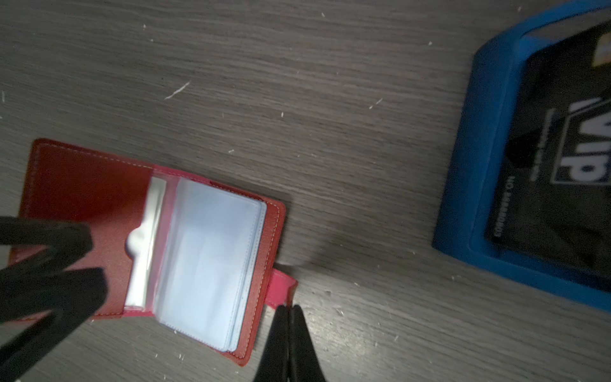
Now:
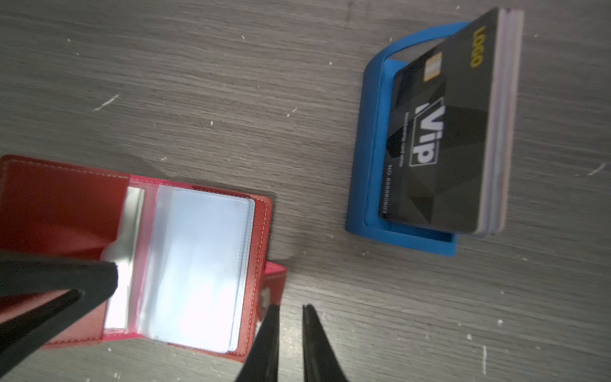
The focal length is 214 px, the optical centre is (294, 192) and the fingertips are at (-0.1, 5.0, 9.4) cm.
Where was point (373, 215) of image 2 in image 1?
[478, 237]
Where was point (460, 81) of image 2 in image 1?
out of view
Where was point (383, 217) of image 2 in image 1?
[493, 241]
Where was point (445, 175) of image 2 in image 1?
out of view
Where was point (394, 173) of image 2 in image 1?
[518, 187]
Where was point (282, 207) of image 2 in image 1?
[356, 213]
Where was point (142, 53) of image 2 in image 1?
[213, 38]
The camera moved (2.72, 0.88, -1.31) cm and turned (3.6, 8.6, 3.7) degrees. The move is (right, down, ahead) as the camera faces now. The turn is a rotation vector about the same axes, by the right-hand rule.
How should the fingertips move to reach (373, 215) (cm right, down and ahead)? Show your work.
Match in image 1: (478, 237)
Lens distortion: small
With the camera's turn undone = (478, 237) rotated by (-3.6, -8.6, -3.7) degrees = (433, 236)
Disparity in x = 433 − 373 = 60 px
Pixels from centre = 433 − 294 = 139 px
Depth = (focal length × move right − pixels from centre × move ahead) / disparity = (214 × 2.72 − 139 × (-1.31)) / 60 = (582.08 − (-182.09)) / 60 = 764.17 / 60 = 12.7 cm
Right of the camera = (x − centre x) × depth / focal length = (373 − 294) × 12.7 / 214 = 4.7 cm
Down from the camera = (y − centre y) × depth / focal length = (215 − 192) × 12.7 / 214 = 1.4 cm
From the fingertips = (right, down, depth) − fingertips = (4.7, 1.4, 12.7) − (-0.1, 5.0, 9.4) = (4.8, -3.6, 3.3) cm
Between the fingers? no
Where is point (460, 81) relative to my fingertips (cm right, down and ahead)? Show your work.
Match in image 1: out of view, so can't triangulate
Estimated depth ≈ 9.7 cm
Right of the camera ≈ 7.6 cm
Down from the camera ≈ -4.7 cm
From the fingertips = (right, down, depth) − fingertips = (7.6, -4.7, 9.7) − (-0.1, 5.0, 9.4) = (7.7, -9.7, 0.3) cm
Between the fingers? no
